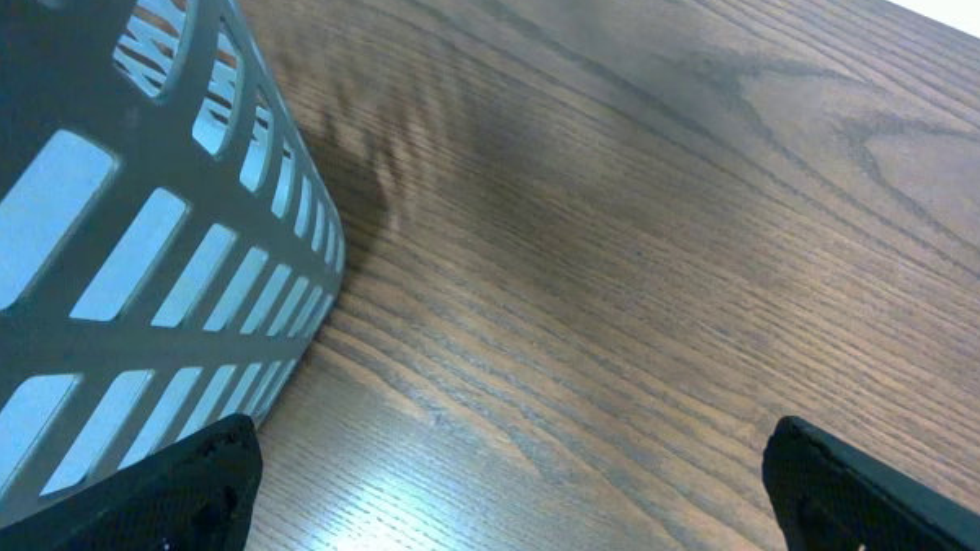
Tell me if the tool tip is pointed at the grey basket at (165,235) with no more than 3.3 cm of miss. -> No
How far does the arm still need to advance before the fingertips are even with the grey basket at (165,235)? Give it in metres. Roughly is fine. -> Approx. 0.02 m
